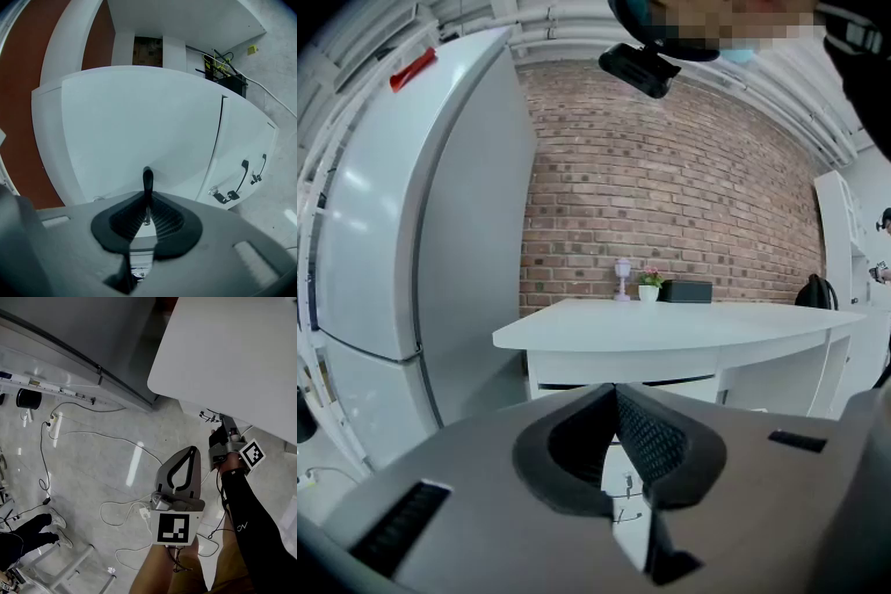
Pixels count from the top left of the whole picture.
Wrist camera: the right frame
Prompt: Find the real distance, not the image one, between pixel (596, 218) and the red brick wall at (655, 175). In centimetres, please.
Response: 41.9

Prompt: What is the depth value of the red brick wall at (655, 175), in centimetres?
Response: 78.0

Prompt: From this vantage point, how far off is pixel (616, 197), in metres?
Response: 0.776

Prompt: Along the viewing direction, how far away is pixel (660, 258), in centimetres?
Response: 81.2

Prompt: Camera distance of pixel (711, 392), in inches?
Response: 10.2

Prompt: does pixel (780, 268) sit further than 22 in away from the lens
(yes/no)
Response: Yes

